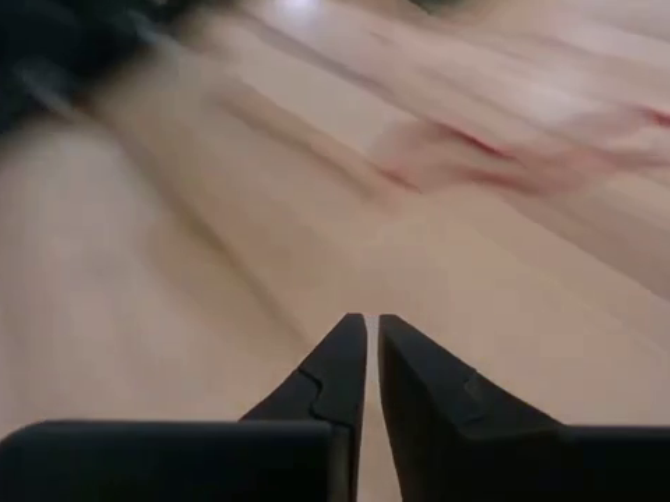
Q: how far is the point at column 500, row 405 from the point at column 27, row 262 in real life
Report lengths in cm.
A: About 32.4 centimeters.
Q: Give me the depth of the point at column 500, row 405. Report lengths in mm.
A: 63 millimeters, roughly.
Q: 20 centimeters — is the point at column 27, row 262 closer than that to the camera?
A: no
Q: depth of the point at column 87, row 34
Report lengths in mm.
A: It's 405 millimeters away.
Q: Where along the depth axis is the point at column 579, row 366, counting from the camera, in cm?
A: Depth: 16.5 centimeters.
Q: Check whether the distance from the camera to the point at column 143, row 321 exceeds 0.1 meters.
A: yes
